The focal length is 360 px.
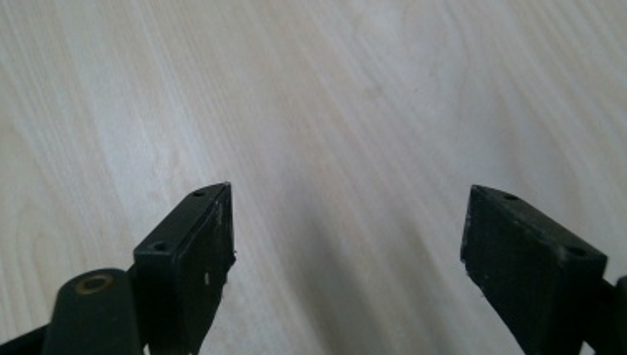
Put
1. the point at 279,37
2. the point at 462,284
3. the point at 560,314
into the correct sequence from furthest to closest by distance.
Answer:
the point at 279,37
the point at 462,284
the point at 560,314

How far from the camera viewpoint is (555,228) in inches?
2.78

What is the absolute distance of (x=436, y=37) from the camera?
5.71 inches

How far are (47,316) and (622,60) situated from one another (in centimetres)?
24.1

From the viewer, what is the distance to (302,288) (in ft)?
0.428

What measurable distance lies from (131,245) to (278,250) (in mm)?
58

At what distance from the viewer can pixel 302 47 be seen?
5.86 inches

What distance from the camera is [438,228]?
0.430 feet

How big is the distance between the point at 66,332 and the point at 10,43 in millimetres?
168

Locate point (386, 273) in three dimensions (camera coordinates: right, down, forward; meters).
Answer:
(0.027, 0.035, 0.129)

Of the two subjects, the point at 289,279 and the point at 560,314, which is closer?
the point at 560,314

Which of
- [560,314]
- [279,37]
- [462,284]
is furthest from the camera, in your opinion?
[279,37]

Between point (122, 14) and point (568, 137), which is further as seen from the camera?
point (122, 14)

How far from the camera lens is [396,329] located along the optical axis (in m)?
0.125

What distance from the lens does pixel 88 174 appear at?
0.145 m

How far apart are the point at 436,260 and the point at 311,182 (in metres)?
0.054

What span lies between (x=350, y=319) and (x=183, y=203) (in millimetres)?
76

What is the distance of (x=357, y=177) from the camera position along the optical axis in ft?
0.449

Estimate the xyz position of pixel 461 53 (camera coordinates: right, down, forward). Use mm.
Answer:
(59, -49, 143)

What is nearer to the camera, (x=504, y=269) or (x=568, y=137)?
(x=504, y=269)

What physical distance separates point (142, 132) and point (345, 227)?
0.091m

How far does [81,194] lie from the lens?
5.66 inches

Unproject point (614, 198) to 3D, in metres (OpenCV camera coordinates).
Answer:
(0.108, 0.008, 0.128)
